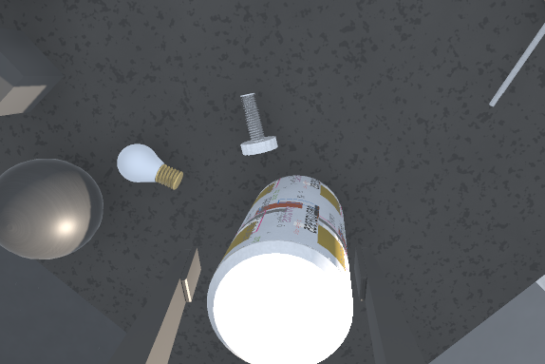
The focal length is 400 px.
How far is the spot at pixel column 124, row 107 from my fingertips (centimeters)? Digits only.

19.4

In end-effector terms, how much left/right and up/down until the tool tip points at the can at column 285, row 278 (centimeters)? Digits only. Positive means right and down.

[0.2, 2.6]

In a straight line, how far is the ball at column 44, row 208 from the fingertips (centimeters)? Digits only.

17.2

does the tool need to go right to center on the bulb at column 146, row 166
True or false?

False.

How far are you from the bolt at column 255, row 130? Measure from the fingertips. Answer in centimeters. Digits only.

13.5

